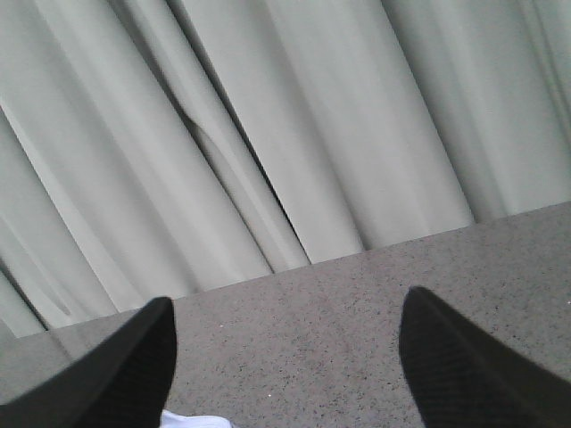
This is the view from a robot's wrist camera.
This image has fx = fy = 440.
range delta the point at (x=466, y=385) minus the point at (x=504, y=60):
-47.0 cm
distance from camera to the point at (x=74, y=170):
79.6 cm
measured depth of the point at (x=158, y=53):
69.0 cm
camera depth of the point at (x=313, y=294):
66.3 cm
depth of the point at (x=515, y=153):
58.8 cm
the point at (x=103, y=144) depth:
78.4 cm
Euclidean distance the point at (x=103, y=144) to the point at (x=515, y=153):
66.4 cm
